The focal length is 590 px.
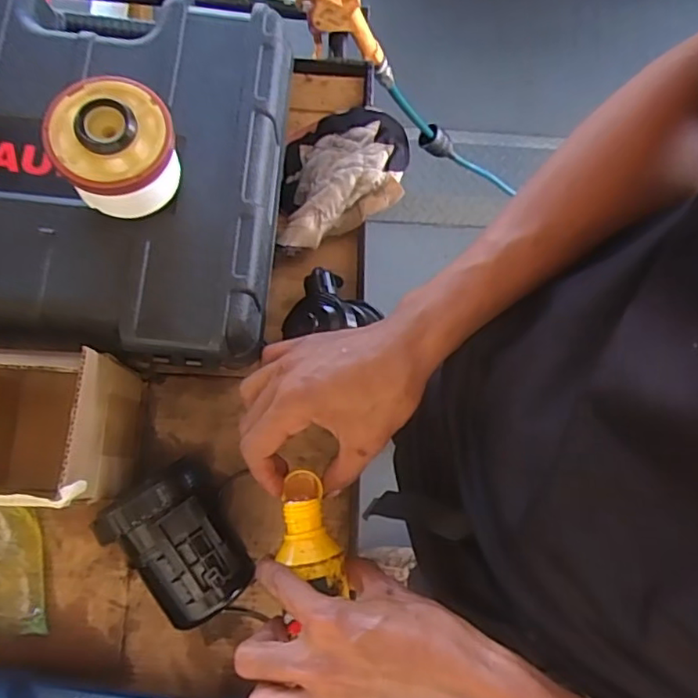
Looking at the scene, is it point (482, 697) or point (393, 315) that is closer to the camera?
point (482, 697)

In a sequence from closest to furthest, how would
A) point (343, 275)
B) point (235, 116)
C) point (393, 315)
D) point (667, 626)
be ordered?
point (667, 626), point (393, 315), point (235, 116), point (343, 275)

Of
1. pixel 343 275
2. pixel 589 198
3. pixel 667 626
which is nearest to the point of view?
pixel 667 626

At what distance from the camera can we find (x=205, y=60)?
1.575 feet

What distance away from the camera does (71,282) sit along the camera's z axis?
1.412 feet

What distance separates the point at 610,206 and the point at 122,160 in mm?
317

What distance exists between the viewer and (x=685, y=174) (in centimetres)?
36.1

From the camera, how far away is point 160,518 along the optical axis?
446mm

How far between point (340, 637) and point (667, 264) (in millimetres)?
263

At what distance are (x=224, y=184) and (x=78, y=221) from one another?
112 mm

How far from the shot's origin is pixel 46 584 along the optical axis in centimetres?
51.9

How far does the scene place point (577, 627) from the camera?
0.304m

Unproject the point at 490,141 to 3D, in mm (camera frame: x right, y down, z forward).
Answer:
(363, -535, 1514)

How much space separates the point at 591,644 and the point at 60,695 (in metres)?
0.388

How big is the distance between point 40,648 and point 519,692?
0.411 metres

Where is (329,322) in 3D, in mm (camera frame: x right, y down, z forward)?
(-17, -22, 496)

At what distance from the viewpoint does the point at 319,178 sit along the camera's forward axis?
563mm

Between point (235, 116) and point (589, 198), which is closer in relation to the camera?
point (589, 198)

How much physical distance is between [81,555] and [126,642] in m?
0.085

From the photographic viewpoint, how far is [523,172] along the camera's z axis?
4.924ft

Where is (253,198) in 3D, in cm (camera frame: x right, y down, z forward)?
(-7.5, -11.8, 46.1)

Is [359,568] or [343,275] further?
[343,275]

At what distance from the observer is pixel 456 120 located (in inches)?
72.69
